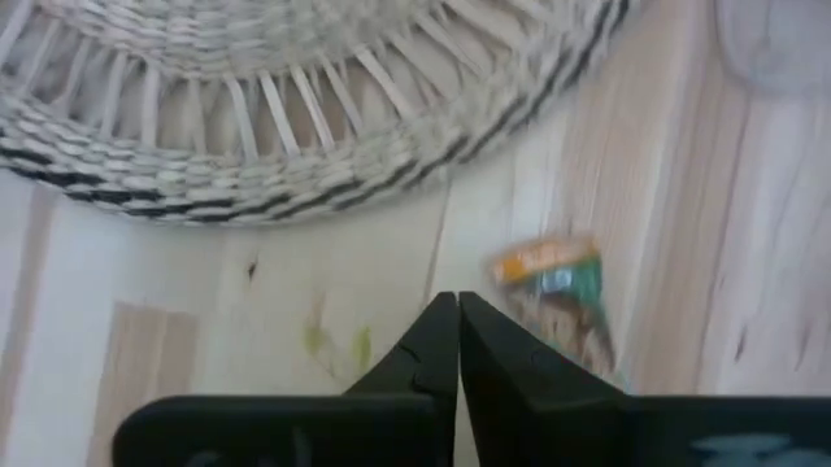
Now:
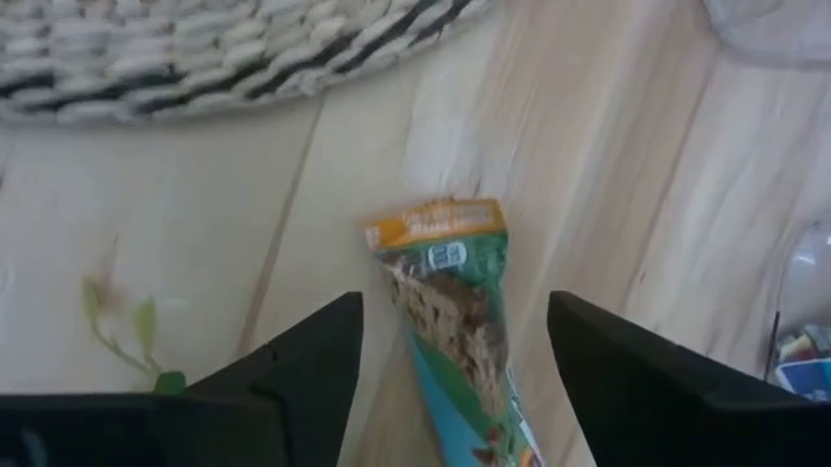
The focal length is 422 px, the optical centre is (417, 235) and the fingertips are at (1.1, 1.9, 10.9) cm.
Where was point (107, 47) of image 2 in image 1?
[316, 172]
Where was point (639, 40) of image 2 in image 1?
[680, 99]
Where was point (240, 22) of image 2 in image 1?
[394, 142]
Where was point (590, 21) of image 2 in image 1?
[638, 93]
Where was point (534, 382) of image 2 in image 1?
[643, 375]
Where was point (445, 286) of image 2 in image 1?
[558, 304]
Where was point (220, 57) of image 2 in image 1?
[383, 167]
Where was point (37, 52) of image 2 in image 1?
[278, 183]
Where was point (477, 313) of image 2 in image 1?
[586, 320]
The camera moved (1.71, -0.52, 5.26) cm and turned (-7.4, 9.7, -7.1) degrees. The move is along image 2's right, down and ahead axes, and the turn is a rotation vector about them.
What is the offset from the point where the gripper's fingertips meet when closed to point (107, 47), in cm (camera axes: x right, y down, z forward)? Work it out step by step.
Same point in image 1: (316, 172)
Lens distortion: small
Corrected for the turn = (316, 172) rotated by (7.4, -9.7, 7.1) degrees = (245, 92)
Shift in x = 245 - 107 = 138 px
Pixels from centre = 245 - 417 = -172 px
Depth = (focal length * move right - pixels from centre * move ahead) / shift = (422 * 1.71 - (-172) * 5.26) / 138 = (721.62 - (-904.72)) / 138 = 1626.34 / 138 = 11.8 cm
Right of the camera = (x - centre x) * depth / focal length = (107 - 417) * 11.8 / 422 = -8.7 cm
Down from the camera = (y - centre y) * depth / focal length = (47 - 235) * 11.8 / 422 = -5.3 cm
Offset = (right, down, depth) - fingertips = (-8.7, -5.3, 11.8) - (1.1, 1.9, 10.9) = (-9.8, -7.2, 0.9) cm
If I closed now, would that point be between the fingertips? no
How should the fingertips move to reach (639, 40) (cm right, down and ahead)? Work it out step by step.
Same point in image 1: (680, 99)
Lens distortion: small
Corrected for the turn = (680, 99) rotated by (7.4, -9.7, 7.1) degrees = (615, 80)
Shift in y = 80 - 40 = 40 px
Pixels from centre = 80 - 235 = -155 px
Depth = (focal length * move down - pixels from centre * move ahead) / shift = (422 * (-0.52) - (-155) * 5.26) / 40 = (-219.44 - (-815.3)) / 40 = 595.86 / 40 = 14.9 cm
Right of the camera = (x - centre x) * depth / focal length = (639 - 417) * 14.9 / 422 = 7.8 cm
Down from the camera = (y - centre y) * depth / focal length = (40 - 235) * 14.9 / 422 = -6.9 cm
Offset = (right, down, depth) - fingertips = (7.8, -6.9, 14.9) - (1.1, 1.9, 10.9) = (6.7, -8.8, 4.0) cm
If I closed now, would that point be between the fingertips? no
